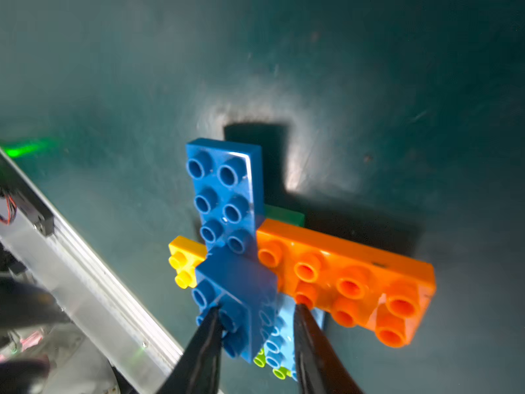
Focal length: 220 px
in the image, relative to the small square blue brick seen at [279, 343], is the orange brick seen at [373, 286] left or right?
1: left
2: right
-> 2
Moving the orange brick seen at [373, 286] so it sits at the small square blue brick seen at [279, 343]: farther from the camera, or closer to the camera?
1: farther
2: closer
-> 1
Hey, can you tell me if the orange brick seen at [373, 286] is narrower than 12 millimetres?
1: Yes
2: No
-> 2
